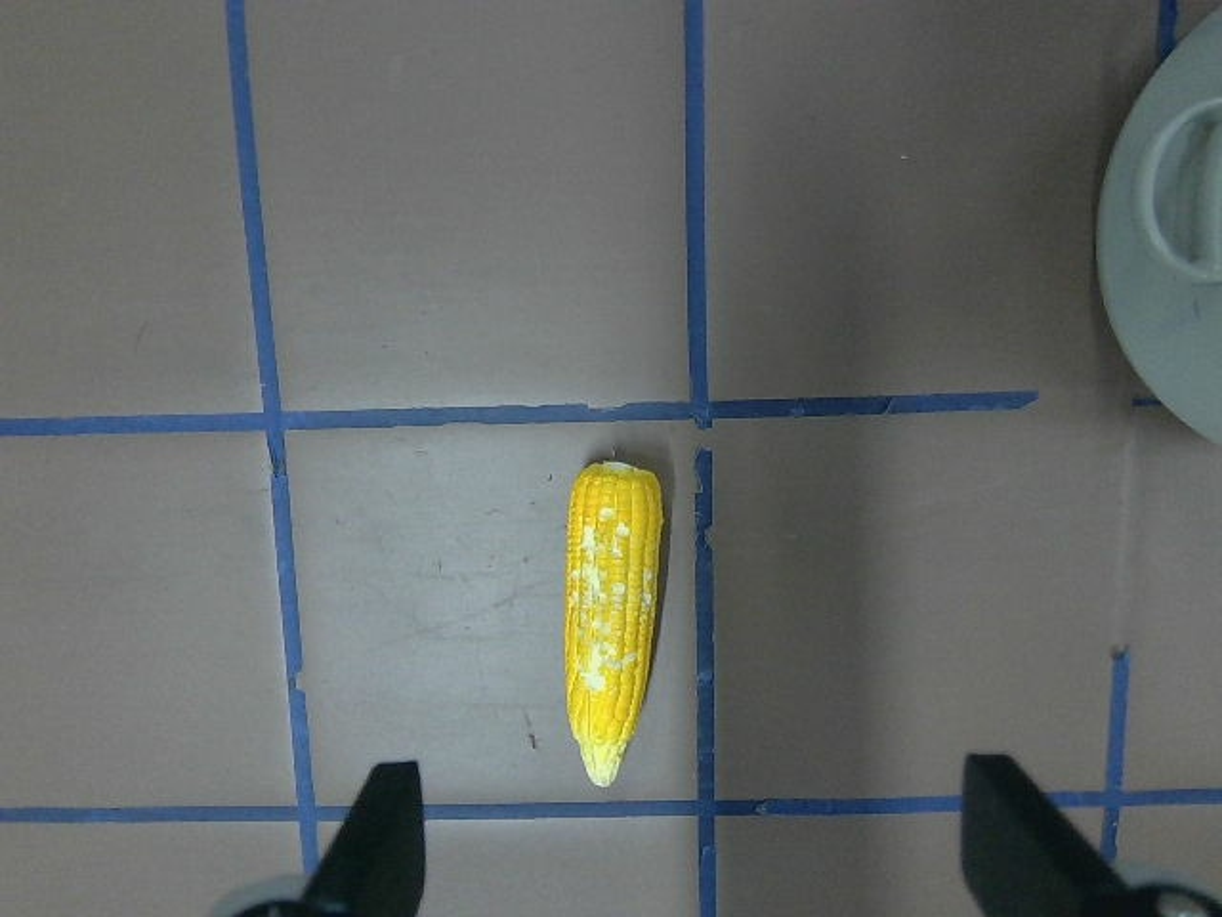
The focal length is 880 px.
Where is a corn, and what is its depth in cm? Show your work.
Position in the image: (617, 497)
Opposite edges: (596, 783), (619, 463)
Apparent size = sqrt((619 - 596)^2 + (783 - 463)^2) = 321 px
Real size: about 17.3 cm
Depth = focal length * real size / apparent size = 880 * 17.3 / 321 = 47.4 cm
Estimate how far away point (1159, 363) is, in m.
0.430
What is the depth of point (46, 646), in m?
0.509
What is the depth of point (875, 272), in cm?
46.8
